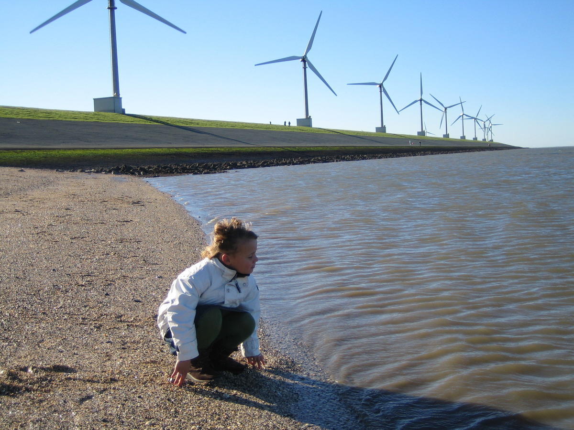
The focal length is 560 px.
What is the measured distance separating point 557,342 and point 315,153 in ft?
142

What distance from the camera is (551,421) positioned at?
11.7 feet

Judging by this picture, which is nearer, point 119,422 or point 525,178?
point 119,422

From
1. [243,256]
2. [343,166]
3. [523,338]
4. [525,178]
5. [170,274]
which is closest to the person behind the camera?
[243,256]

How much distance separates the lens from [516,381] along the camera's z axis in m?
4.09

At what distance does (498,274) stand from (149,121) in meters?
53.0

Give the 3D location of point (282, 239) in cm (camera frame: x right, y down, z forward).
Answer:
(-7, 41, 948)

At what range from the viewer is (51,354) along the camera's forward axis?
3.89 m

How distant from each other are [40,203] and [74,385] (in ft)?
32.4

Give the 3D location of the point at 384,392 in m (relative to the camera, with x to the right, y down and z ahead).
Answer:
(0.68, 1.24, 3.91)

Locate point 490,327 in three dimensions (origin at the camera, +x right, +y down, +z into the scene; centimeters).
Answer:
(185, 102, 511)

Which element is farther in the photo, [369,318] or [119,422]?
[369,318]

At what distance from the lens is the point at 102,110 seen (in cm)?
6066

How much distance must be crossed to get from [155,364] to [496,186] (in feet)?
56.9

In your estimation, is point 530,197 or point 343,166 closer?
point 530,197

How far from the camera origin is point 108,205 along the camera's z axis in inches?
508

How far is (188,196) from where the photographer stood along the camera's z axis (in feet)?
55.6

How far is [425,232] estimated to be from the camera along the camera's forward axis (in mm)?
9867

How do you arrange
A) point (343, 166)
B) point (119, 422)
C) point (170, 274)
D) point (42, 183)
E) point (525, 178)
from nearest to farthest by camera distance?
point (119, 422), point (170, 274), point (42, 183), point (525, 178), point (343, 166)

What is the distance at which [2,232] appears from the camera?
8.30 m

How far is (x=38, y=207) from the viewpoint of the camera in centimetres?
1162

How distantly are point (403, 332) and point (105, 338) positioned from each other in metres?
2.53

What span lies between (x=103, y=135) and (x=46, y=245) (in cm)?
3601
